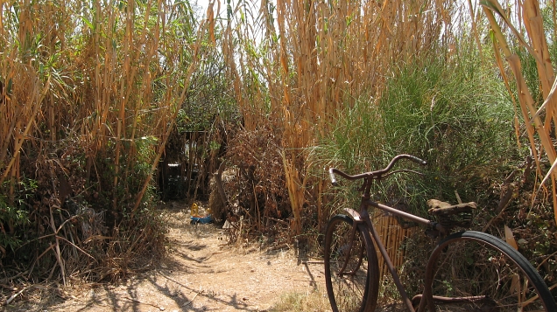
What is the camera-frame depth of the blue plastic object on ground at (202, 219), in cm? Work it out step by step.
Opposite edges: (190, 220), (212, 219)
Actual span across the view ≈ 25.9 cm
Span in the image = √((212 - 190)² + (220 - 219)²) = 22 px
Focal length ≈ 550 px
Distance = focal length · actual span / span in the image = 550 · 25.9 / 22 = 647.5 cm
